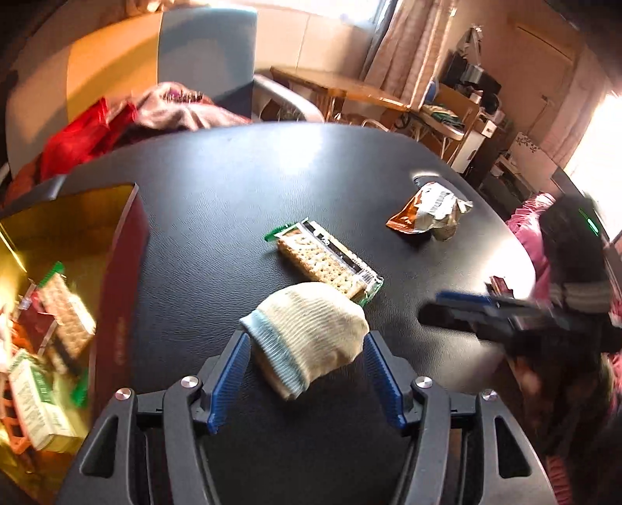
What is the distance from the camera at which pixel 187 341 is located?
6.27 inches

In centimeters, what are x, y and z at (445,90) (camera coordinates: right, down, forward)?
(113.8, -147.4, 127.7)

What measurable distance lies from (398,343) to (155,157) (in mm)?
406

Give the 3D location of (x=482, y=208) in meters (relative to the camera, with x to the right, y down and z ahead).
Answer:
(0.413, -0.148, 0.434)

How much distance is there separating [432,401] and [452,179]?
58.3cm

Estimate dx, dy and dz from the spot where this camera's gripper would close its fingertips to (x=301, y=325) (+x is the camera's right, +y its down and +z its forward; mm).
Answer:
(-3, -1, 17)

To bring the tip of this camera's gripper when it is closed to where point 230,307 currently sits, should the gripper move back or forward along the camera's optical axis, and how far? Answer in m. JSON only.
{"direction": "forward", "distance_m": 0.054}

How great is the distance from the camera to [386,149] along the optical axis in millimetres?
455

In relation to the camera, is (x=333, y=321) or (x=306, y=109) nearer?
(x=333, y=321)

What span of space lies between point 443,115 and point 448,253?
58.76 inches

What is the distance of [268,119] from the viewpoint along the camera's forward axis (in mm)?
1095

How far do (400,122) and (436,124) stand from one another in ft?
0.879

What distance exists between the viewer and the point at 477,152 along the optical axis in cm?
163.0

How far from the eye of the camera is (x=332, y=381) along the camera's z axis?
0.545 feet

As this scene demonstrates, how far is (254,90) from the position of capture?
714 mm

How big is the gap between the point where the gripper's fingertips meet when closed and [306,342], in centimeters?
1.5

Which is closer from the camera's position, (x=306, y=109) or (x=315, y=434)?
(x=315, y=434)

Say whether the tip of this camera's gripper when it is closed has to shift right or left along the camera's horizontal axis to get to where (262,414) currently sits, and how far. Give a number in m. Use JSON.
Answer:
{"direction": "left", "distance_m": 0.030}

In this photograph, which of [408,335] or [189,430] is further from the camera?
[408,335]

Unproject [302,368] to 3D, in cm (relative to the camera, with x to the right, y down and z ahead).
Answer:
(-0.2, 5.9, 13.7)

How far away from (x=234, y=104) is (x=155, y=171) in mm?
686

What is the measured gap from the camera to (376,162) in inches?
15.60

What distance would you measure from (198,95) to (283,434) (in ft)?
2.530

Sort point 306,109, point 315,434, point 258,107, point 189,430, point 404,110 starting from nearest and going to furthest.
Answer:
1. point 189,430
2. point 315,434
3. point 306,109
4. point 404,110
5. point 258,107

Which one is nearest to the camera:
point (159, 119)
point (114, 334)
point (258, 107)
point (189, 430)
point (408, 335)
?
point (189, 430)

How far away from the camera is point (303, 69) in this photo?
3.059 ft

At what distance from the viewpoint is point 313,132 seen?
41.5cm
